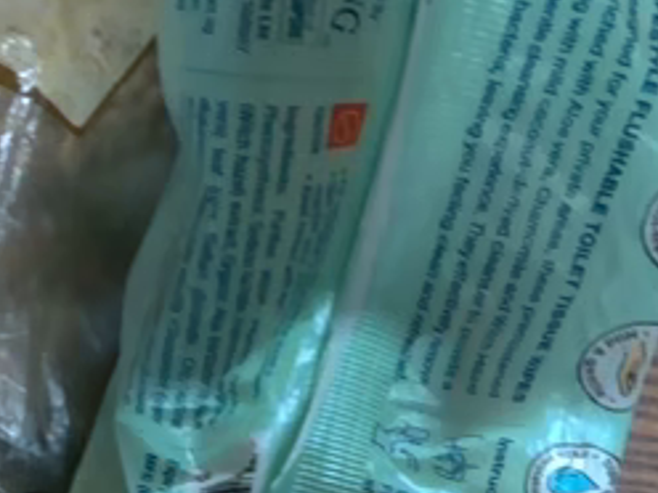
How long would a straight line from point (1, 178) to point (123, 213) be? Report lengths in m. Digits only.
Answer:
0.017
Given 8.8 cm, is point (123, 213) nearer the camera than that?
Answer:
No.
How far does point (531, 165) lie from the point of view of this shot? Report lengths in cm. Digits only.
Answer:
9.4
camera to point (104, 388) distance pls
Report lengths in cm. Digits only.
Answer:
11.5
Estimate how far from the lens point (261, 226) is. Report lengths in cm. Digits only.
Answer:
9.4
